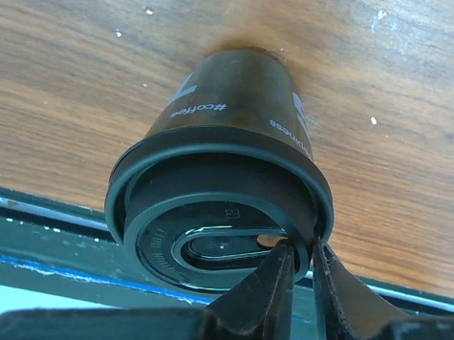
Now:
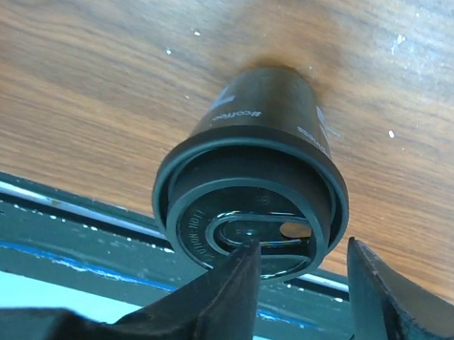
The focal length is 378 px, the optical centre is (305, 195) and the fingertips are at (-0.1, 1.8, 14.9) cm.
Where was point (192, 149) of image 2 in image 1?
[147, 158]
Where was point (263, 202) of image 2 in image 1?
[234, 216]
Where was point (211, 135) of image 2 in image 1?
[169, 140]
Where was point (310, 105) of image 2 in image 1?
[285, 92]
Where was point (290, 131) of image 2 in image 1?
[262, 130]
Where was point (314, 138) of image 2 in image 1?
[291, 132]
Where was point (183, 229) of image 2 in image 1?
[144, 249]
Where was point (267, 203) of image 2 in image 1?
[238, 216]
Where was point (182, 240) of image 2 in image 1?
[145, 259]
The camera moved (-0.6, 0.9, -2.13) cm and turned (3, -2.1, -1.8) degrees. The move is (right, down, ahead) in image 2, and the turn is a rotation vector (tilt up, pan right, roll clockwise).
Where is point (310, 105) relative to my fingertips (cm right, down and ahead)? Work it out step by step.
In image 1: (285, 92)
Lens distortion: small
Corrected for the turn = (285, 92) rotated by (-3, 2.1, 1.8) degrees = (302, 113)
Parallax in x = 302 − 310 = -8 px, too small to triangulate
Depth ≈ 20.5 cm
Right of the camera = (x − centre x) × depth ÷ focal length = (310 − 305) × 20.5 ÷ 378 = 0.3 cm
Down from the camera = (y − centre y) × depth ÷ focal length = (105 − 195) × 20.5 ÷ 378 = -4.9 cm
Offset = (right, down, depth) − fingertips = (0.3, -4.9, 20.5) − (-0.1, 1.8, 14.9) = (0.4, -6.7, 5.6) cm
Between the fingers? no
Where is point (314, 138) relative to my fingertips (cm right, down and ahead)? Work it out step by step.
In image 1: (291, 132)
Lens distortion: small
Corrected for the turn = (291, 132) rotated by (-3, 2.1, 1.8) degrees = (307, 152)
Parallax in y = 152 − 138 = 14 px
Pixels from centre = 152 − 195 = -43 px
Depth = (focal length × move down − pixels from centre × move ahead) ÷ parallax = (378 × 0.9 − (-43) × (-2.13)) ÷ 14 = (340.2 − 91.59) ÷ 14 = 248.61 ÷ 14 = 17.8 cm
Right of the camera = (x − centre x) × depth ÷ focal length = (314 − 305) × 17.8 ÷ 378 = 0.4 cm
Down from the camera = (y − centre y) × depth ÷ focal length = (138 − 195) × 17.8 ÷ 378 = -2.7 cm
Offset = (right, down, depth) − fingertips = (0.4, -2.7, 17.8) − (-0.1, 1.8, 14.9) = (0.5, -4.5, 2.9) cm
Between the fingers? no
